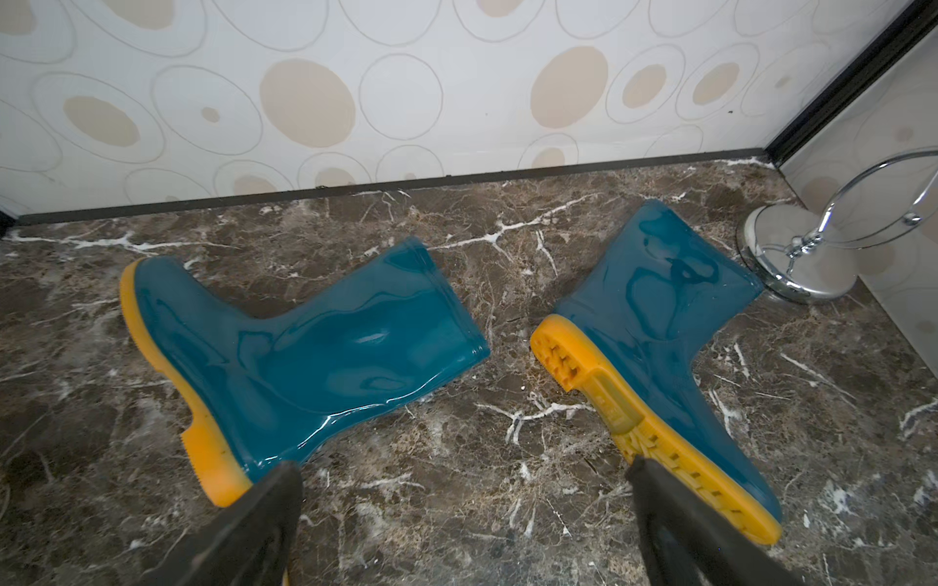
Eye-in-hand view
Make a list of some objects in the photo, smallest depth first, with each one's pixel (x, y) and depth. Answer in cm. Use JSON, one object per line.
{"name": "blue rubber boot", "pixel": [260, 394], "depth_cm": 29.2}
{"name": "blue rubber boot", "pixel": [628, 338], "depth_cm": 33.4}
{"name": "chrome metal stand", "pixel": [797, 253], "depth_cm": 43.9}

